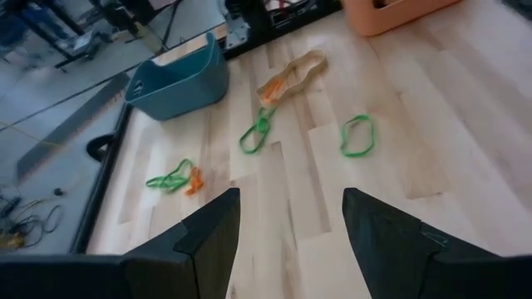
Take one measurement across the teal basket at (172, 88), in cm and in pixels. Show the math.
Real span: about 19.9 cm
Edges: (130, 104), (225, 61)
Apparent span = sqrt((225 - 130)^2 + (104 - 61)^2) = 104 px
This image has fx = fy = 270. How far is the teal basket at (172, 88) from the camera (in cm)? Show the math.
Distance from the camera = focal length * real span / apparent span = 270 * 19.9 / 104 = 51.7 cm
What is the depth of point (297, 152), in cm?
38.6
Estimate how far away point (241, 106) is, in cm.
49.4
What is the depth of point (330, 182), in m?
0.34
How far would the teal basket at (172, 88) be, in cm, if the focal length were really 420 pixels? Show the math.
Distance from the camera = focal length * real span / apparent span = 420 * 19.9 / 104 = 80.4 cm
